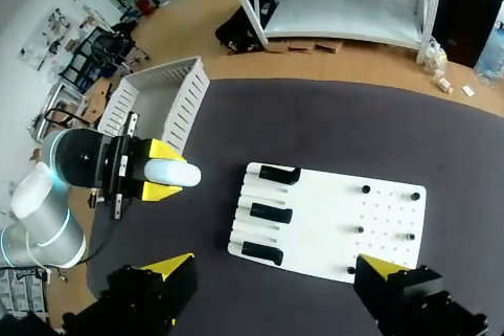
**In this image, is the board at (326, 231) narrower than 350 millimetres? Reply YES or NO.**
YES.

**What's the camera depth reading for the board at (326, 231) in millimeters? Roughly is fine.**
317 millimetres.

